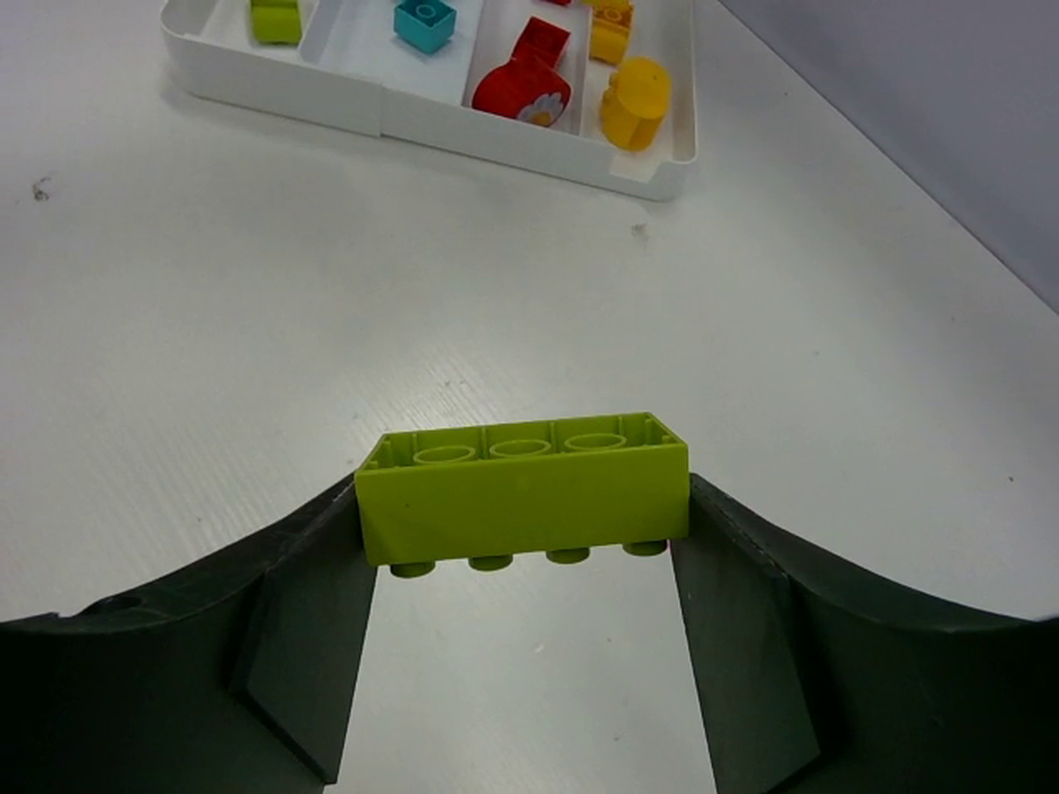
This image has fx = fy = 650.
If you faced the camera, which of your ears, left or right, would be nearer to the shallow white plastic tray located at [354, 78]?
right
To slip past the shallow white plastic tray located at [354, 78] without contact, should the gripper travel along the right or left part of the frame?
right
